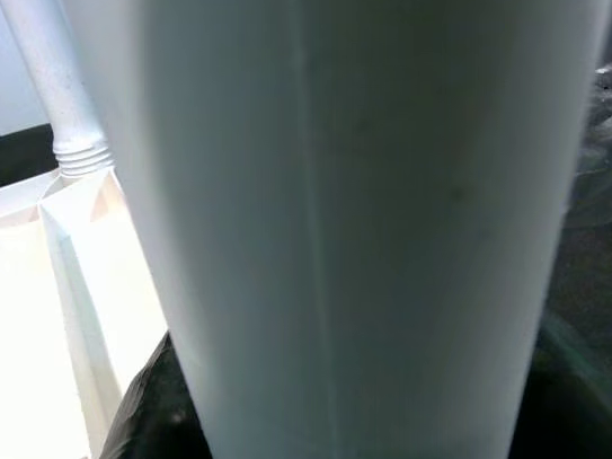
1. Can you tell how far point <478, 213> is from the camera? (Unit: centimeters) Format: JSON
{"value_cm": 5.2}
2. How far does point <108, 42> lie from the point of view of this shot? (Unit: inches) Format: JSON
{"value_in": 1.8}
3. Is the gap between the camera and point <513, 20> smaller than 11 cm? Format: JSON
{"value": true}
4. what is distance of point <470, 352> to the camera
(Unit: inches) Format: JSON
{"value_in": 2.4}
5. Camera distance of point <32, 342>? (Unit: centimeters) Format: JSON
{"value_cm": 28.7}
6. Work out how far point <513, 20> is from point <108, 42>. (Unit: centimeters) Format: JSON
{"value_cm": 4.1}
